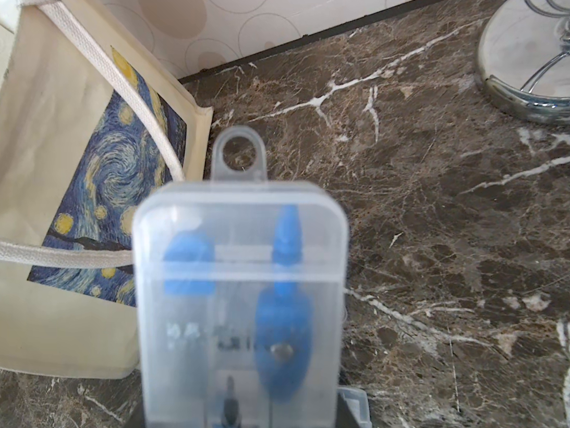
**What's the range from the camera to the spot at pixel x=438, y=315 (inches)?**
12.4 in

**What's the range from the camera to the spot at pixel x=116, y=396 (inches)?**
16.7 in

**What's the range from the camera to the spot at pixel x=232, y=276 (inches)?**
2.7 in

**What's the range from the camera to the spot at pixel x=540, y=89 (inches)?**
12.8 in

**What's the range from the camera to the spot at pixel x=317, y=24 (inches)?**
20.1 in

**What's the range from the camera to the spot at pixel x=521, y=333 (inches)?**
11.4 in

